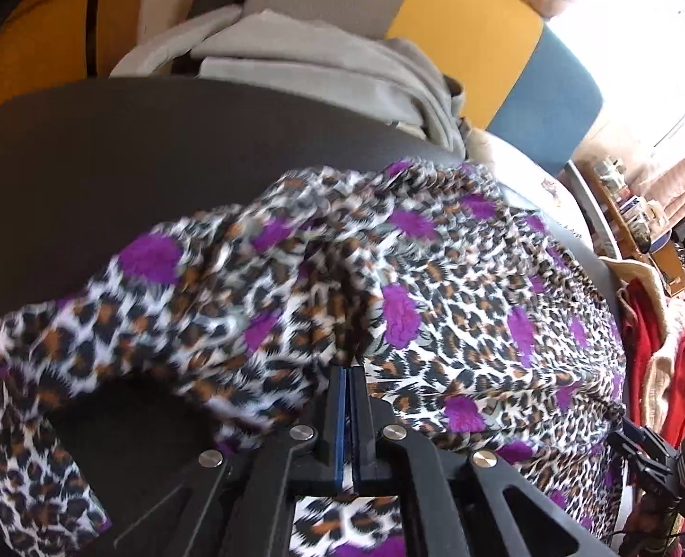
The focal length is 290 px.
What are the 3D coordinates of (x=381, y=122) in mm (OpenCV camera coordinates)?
(41, -171, 285)

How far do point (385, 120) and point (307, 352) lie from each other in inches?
18.94

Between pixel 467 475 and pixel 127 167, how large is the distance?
0.829 ft

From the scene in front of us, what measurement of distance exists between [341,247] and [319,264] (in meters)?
0.01

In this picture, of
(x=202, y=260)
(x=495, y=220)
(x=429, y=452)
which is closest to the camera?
(x=429, y=452)

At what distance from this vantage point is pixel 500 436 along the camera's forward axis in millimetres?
136

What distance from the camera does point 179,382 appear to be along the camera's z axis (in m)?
0.10

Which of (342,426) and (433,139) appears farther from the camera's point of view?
(433,139)

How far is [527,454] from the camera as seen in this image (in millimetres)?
134

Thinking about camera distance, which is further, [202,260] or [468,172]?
[468,172]

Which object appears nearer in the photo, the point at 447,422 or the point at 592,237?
the point at 447,422

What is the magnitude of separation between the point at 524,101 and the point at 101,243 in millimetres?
986

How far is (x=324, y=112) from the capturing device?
0.26m

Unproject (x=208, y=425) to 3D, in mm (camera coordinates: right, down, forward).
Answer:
(-61, 65, 110)

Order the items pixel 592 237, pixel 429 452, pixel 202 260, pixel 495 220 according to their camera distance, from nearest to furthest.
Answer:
pixel 429 452 → pixel 202 260 → pixel 495 220 → pixel 592 237

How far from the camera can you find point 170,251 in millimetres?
116

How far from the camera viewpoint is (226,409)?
0.354 feet

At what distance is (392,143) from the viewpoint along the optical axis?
27.0 cm

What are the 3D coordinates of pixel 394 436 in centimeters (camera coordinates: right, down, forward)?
(1.5, 4.4, 7.3)

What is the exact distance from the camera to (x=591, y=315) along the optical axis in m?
0.24

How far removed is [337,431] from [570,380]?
0.21 metres

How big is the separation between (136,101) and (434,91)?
0.57m

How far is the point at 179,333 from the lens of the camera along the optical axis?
10.7cm
